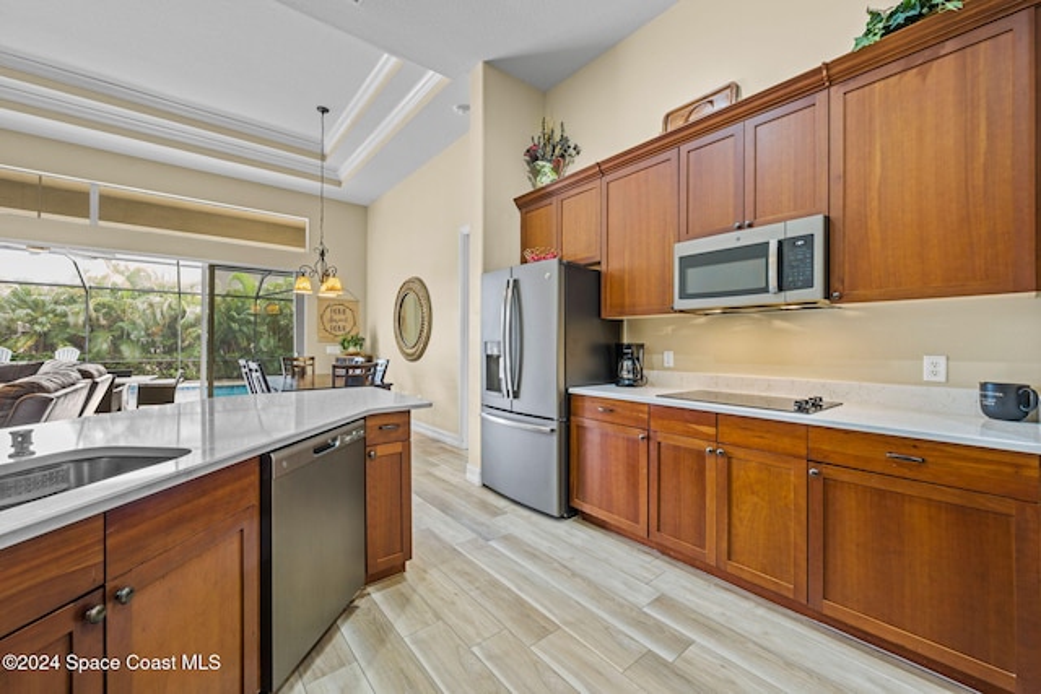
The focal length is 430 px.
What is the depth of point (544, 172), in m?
3.54
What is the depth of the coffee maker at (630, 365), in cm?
299.4
